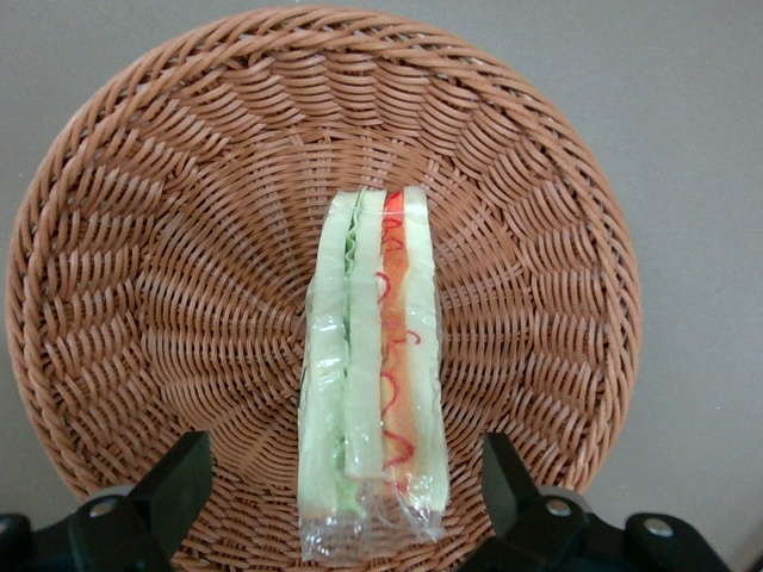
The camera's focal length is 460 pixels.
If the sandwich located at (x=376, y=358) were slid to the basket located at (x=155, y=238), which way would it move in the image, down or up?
Up

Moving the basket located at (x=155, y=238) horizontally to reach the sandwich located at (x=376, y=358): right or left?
Right

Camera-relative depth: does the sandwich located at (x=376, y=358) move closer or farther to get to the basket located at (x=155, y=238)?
Farther

